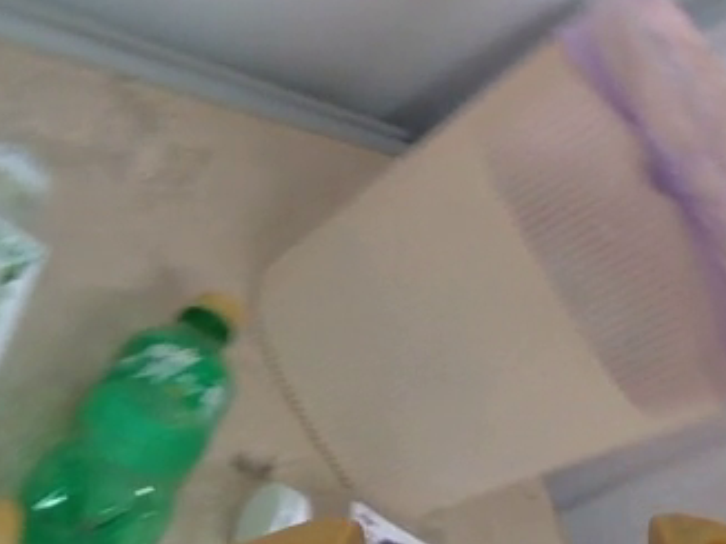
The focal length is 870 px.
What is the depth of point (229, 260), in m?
0.56
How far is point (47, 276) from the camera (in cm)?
44.4
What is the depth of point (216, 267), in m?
0.55
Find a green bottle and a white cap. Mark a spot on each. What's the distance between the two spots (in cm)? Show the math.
Green bottle: at (98, 496), depth ≈ 35.2 cm
White cap: at (9, 158), depth ≈ 41.1 cm
Difference across the image ≈ 16.0 cm
Depth difference = 41.1 - 35.2 = 5.9 cm
Distance = √(difference across the image² + depth difference²) = √(16.0² + 5.9²) = 17.1 cm
